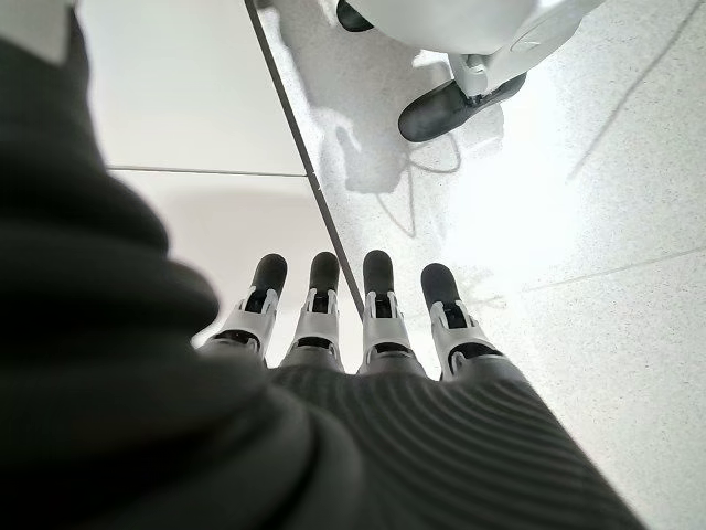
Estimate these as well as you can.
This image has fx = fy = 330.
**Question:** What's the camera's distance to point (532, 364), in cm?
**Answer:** 53.5 cm

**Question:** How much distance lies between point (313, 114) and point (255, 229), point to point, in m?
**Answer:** 0.304 m

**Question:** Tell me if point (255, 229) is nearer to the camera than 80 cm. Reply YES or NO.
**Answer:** YES

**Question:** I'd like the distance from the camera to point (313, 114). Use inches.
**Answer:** 22.3 in

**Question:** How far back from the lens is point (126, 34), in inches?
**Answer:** 11.2 in

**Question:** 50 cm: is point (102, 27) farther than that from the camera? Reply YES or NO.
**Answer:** NO

